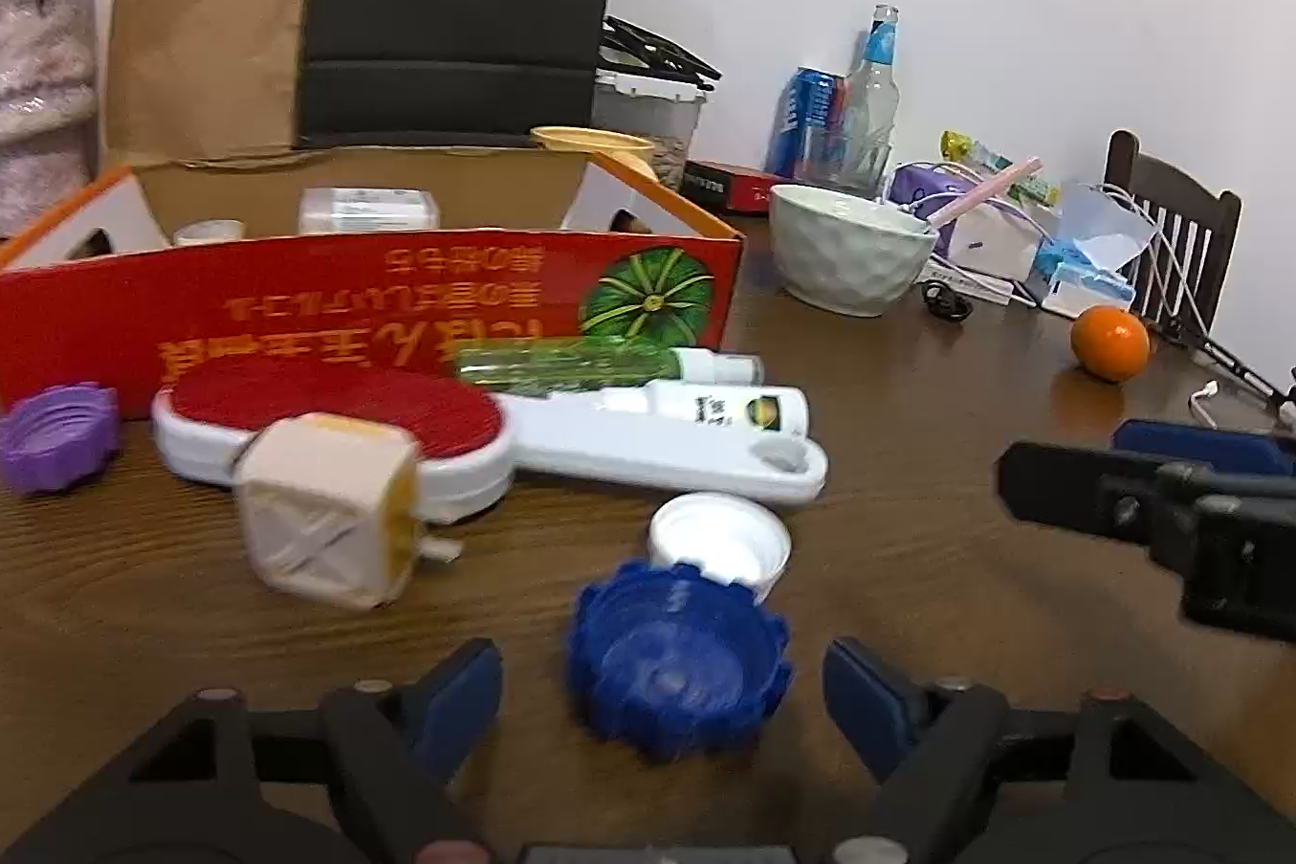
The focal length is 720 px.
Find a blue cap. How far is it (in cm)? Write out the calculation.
Location: (680, 667)
Opposite edges: (570, 656), (789, 665)
Apparent span = √((789 − 570)² + (665 − 656)²) = 219 px
Actual span ≈ 5.1 cm
Distance = focal length × actual span / apparent span = 720 × 5.1 / 219 = 16.8 cm
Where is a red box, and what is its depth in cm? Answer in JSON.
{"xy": [542, 249], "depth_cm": 26.4}
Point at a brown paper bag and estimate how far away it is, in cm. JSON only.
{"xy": [208, 11], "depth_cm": 43.1}
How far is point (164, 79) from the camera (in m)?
0.448
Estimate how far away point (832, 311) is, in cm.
46.5
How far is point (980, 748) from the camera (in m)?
0.080
